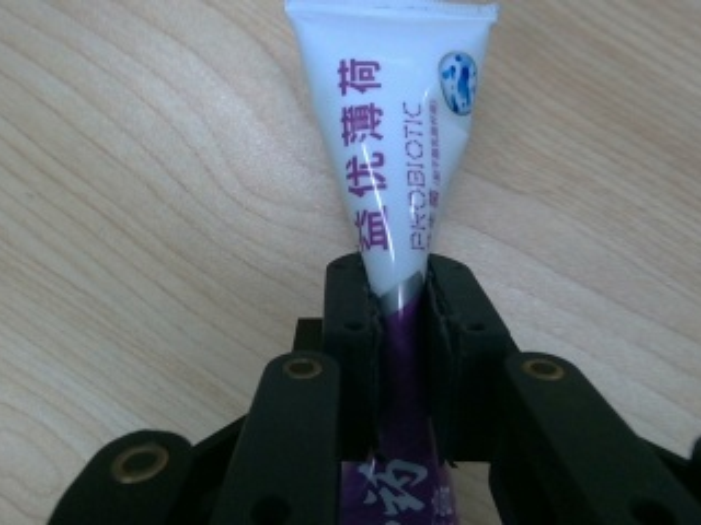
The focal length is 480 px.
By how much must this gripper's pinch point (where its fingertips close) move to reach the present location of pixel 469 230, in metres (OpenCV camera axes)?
(0.022, -0.015, 0.012)

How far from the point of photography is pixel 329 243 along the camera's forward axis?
127 mm

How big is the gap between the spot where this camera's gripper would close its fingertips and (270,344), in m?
0.04

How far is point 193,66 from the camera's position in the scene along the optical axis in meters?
0.13

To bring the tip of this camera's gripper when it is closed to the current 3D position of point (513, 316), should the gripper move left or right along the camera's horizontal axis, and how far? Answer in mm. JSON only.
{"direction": "right", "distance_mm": 33}

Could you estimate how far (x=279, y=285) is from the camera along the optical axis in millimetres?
127

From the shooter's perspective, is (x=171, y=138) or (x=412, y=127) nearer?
(x=412, y=127)

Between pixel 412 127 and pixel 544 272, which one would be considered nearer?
pixel 412 127

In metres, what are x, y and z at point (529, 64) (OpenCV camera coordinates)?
(0.048, -0.053, 0.127)

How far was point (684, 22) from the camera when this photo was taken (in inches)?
4.94

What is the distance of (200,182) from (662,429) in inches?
5.33

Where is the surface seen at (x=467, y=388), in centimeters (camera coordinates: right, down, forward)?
(1.9, 2.0, 7.6)

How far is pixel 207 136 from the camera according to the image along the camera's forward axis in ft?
0.43

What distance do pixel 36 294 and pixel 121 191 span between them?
37mm

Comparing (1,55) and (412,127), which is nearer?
(412,127)

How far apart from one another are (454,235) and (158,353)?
0.08m

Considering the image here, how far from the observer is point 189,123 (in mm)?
132

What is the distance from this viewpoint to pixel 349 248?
0.13m

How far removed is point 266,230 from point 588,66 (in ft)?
0.32

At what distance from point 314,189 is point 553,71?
7.1 cm

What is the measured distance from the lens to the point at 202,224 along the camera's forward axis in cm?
12.9

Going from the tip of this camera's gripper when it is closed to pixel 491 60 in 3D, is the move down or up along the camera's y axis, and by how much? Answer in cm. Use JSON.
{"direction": "up", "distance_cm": 6.1}

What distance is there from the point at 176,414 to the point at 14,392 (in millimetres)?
46

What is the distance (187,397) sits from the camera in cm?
12.5

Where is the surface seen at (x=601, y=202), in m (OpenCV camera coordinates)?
(0.065, -0.016, 0.123)
